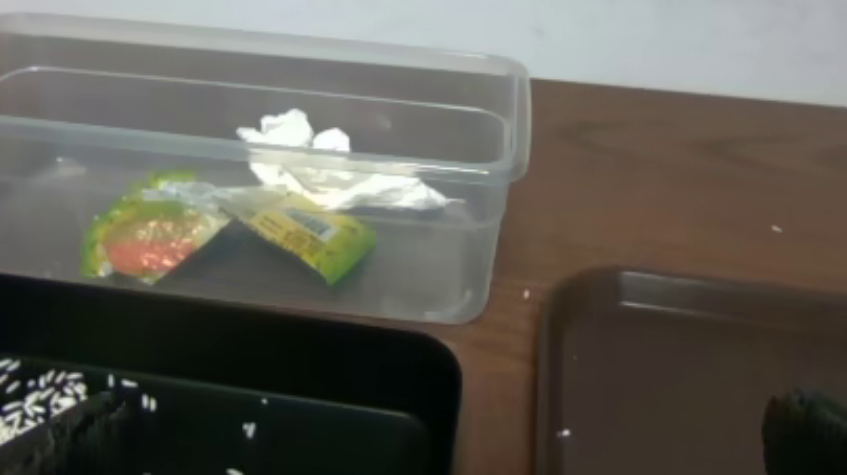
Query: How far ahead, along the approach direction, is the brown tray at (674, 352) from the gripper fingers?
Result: Around 19.5cm forward.
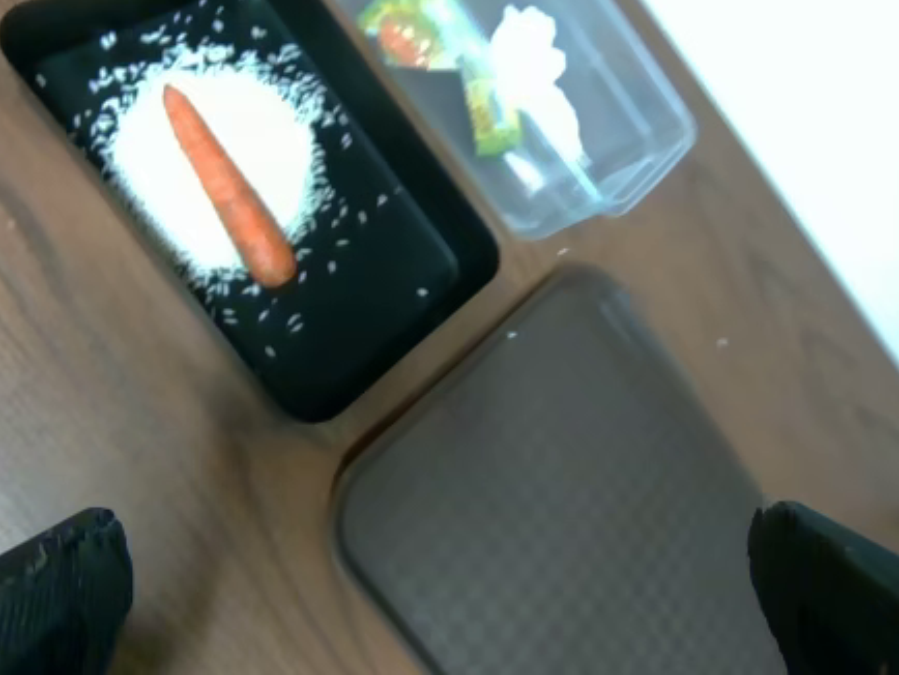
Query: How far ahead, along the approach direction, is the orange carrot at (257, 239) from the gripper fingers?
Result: Around 29.2cm forward.
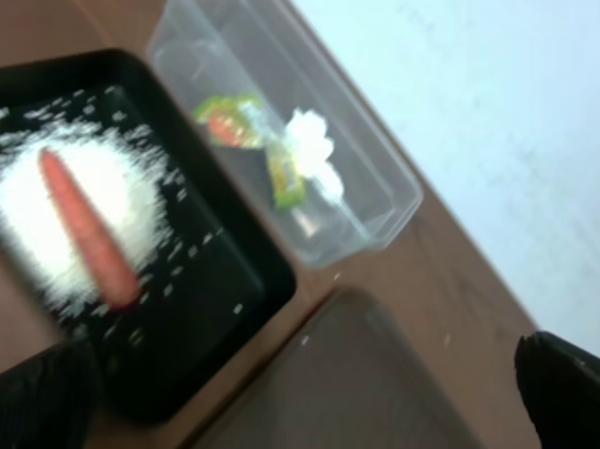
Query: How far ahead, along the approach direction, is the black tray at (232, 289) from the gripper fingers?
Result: Around 25.8cm forward.
